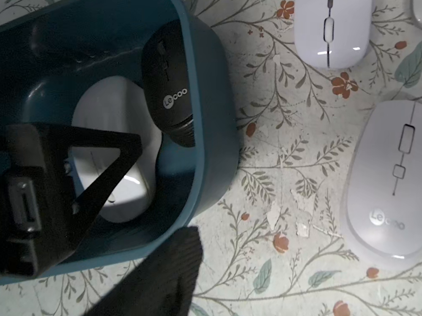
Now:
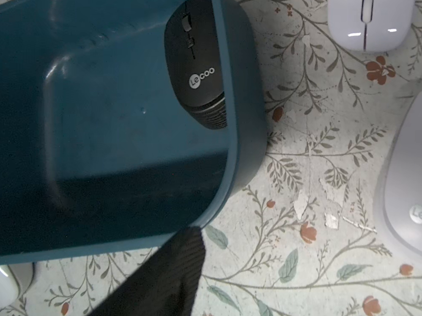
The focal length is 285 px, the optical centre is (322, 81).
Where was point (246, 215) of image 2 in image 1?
[221, 228]
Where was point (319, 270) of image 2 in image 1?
[292, 279]
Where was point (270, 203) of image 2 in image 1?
[245, 216]
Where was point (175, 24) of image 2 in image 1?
[151, 48]
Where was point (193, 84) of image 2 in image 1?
[167, 104]
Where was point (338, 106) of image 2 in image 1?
[306, 119]
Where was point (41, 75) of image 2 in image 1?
[21, 100]
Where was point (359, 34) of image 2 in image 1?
[325, 53]
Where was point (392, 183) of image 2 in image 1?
[354, 189]
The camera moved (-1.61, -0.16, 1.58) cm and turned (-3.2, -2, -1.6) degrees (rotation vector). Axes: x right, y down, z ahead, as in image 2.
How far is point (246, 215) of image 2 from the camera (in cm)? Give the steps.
Same point in image 1: (221, 228)
Lens distortion: small, but non-square pixels can throw off triangulation
Depth ≈ 21.3 cm
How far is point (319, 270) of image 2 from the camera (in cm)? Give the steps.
Same point in image 1: (292, 279)
Lens distortion: small, but non-square pixels can throw off triangulation
Depth ≈ 19.5 cm
